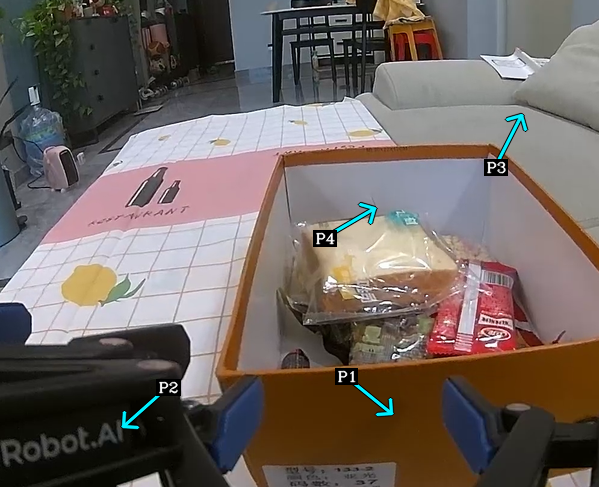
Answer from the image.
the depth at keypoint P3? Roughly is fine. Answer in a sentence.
Its depth is about 85 cm.
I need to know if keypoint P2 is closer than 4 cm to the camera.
no
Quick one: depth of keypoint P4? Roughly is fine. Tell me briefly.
42 cm from the camera.
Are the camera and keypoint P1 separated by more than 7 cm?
yes
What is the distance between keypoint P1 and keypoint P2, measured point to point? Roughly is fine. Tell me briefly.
Looks like 12 cm.
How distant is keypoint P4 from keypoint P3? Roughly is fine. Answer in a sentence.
That's roughly 63 cm.
